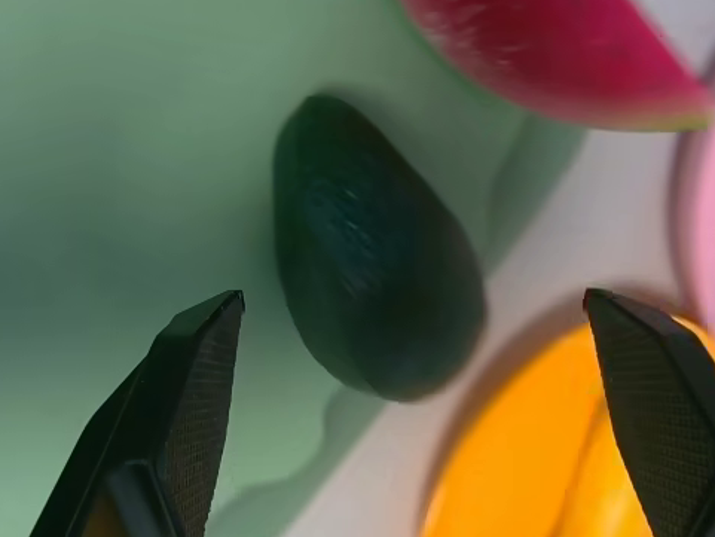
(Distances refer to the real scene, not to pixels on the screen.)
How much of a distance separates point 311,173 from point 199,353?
2.84 inches

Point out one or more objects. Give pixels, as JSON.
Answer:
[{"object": "avocado", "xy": [373, 268]}]

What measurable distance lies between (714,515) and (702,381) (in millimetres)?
19

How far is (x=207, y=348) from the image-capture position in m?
0.103

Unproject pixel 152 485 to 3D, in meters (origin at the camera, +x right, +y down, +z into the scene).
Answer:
(-0.028, 0.030, 0.080)

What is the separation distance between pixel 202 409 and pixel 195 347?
11 millimetres

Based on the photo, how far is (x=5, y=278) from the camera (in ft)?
0.478

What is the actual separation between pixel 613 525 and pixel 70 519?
25.5cm

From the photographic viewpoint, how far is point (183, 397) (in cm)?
8.9

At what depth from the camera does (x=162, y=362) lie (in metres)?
0.095

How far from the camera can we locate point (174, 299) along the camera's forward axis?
0.535 feet

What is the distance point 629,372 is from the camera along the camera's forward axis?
0.105 m

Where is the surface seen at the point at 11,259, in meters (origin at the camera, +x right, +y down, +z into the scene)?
(-0.086, -0.002, 0.145)

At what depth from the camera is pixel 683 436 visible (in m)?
0.087

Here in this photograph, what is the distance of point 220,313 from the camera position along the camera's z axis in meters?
0.112
